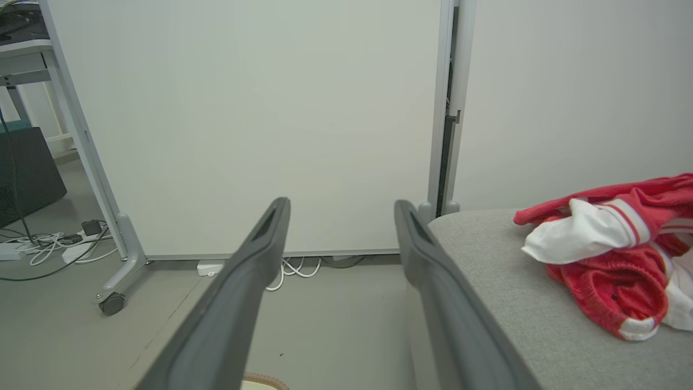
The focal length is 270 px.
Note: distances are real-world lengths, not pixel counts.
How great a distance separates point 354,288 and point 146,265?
0.777 m

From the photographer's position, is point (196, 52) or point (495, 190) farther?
point (495, 190)

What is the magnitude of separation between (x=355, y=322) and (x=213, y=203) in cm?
53.6

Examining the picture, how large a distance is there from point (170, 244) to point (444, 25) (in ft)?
3.315

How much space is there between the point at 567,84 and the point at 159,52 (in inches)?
39.63

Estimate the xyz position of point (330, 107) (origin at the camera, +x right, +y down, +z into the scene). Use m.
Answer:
(-0.035, -0.220, 0.676)

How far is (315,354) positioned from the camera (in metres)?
0.619

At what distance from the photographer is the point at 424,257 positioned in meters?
0.077

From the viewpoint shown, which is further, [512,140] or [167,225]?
[167,225]

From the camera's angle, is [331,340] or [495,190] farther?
[495,190]

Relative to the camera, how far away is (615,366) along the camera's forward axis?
0.205 meters

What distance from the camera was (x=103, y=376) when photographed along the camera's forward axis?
58.1 cm

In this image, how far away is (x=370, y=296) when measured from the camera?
0.776m

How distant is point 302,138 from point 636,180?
3.160 feet

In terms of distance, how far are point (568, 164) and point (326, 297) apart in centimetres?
77.6

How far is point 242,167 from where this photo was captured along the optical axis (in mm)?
750

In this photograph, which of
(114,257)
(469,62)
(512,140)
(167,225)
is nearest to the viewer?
(469,62)

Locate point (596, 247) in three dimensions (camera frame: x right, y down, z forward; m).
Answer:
(0.246, 0.052, 0.248)

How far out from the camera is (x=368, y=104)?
670 mm

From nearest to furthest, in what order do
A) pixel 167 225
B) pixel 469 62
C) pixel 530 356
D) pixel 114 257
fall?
pixel 530 356 < pixel 469 62 < pixel 167 225 < pixel 114 257

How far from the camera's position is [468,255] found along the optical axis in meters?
0.379

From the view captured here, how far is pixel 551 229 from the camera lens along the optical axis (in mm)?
294

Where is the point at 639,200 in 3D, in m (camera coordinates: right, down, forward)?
(0.279, 0.006, 0.236)
